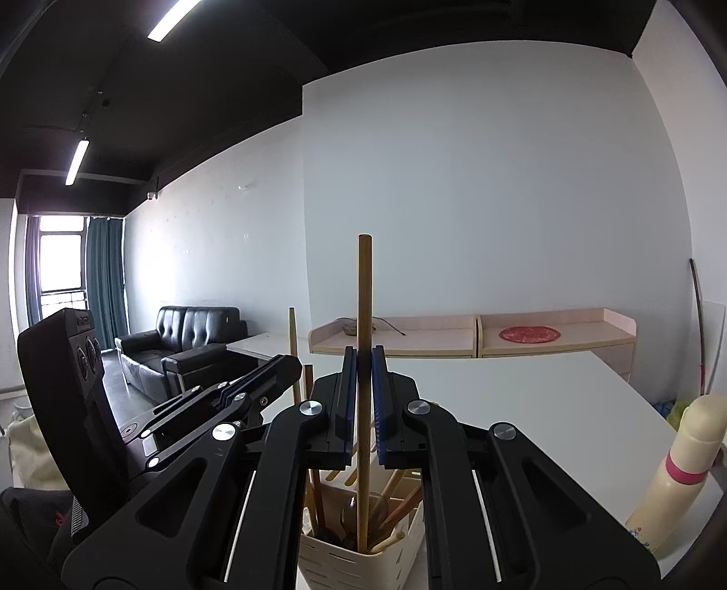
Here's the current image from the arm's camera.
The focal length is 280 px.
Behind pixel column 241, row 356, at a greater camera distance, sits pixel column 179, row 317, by 2 feet.
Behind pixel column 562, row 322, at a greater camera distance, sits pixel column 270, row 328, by 4 feet.
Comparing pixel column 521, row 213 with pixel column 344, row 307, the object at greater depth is pixel column 344, row 307.
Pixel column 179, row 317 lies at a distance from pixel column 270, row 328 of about 4 feet.
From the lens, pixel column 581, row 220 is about 4 feet away.
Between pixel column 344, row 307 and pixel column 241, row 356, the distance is 3 feet.
